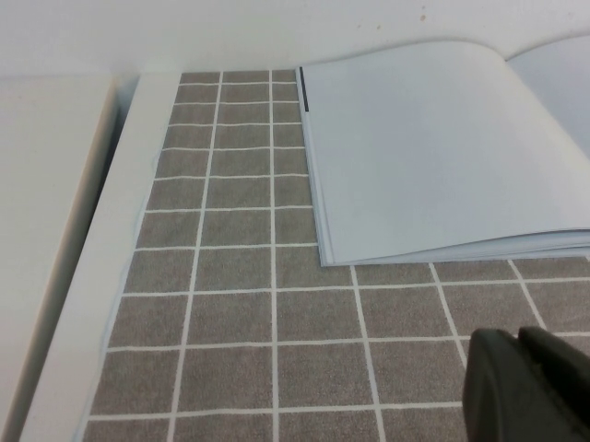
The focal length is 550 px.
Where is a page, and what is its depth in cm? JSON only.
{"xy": [435, 151], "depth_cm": 42.7}
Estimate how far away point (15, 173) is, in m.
0.44
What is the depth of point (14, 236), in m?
0.38
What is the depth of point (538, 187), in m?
0.38
